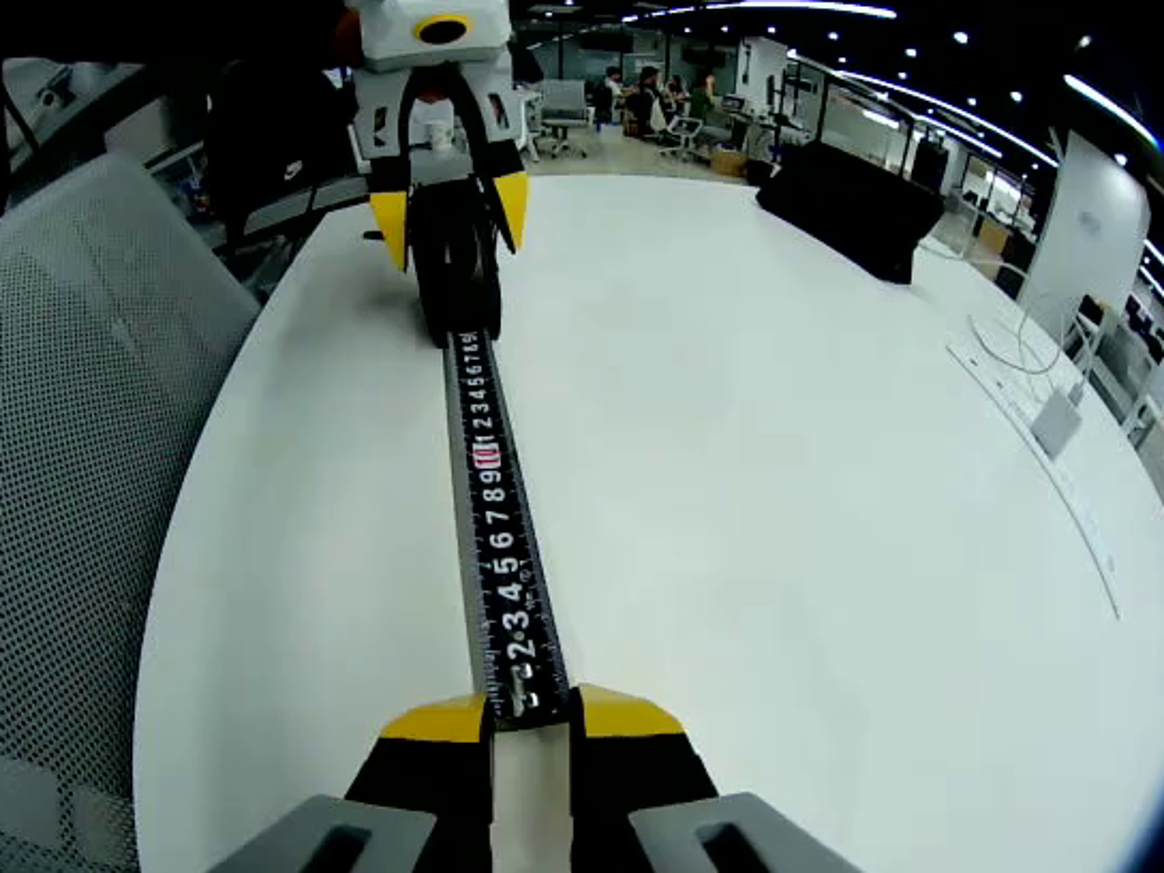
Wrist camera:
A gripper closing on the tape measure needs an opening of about 2.7 cm.
